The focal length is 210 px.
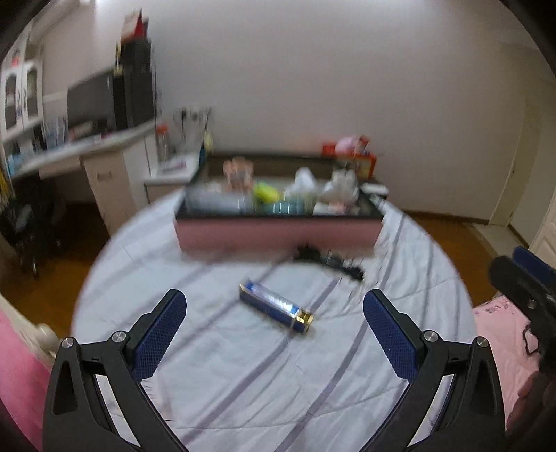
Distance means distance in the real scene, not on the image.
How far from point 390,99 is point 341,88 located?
394 millimetres

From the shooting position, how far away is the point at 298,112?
1241mm

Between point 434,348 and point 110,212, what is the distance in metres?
1.384

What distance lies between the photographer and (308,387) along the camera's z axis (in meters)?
0.145

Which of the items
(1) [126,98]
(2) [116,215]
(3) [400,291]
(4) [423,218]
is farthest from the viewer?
(4) [423,218]

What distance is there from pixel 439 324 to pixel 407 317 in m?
0.196

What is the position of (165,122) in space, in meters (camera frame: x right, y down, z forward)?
(-0.730, -0.725, 1.206)

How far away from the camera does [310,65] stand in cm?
104.3

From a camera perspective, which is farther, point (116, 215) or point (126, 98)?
point (116, 215)

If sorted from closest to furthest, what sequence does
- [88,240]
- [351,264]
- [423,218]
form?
[351,264] → [88,240] → [423,218]

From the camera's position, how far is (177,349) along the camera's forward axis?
0.535 ft

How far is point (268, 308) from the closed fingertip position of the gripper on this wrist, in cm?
8.1

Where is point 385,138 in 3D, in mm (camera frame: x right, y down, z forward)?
(845, -680, 1343)

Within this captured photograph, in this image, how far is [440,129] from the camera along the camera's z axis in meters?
1.252

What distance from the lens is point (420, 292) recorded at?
0.741 feet

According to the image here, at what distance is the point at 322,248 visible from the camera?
29.2cm

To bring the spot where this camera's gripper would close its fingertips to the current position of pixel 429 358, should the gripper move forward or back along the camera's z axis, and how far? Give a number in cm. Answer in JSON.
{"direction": "back", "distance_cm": 8.1}

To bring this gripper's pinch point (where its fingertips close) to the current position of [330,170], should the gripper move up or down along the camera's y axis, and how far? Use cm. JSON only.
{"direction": "up", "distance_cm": 16.7}

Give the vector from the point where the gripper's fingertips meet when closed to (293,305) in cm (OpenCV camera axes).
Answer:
(2.1, 4.0, 6.9)

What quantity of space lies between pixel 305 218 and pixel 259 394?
0.200 meters

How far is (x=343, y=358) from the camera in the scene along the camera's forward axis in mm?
168

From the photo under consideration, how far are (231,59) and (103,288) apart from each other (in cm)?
137.3

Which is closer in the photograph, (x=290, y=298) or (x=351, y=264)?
(x=290, y=298)

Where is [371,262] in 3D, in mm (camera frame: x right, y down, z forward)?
(138, 46, 273)

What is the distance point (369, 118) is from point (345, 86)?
0.944 ft

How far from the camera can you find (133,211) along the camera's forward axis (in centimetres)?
101.1

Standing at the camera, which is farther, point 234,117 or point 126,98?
point 234,117
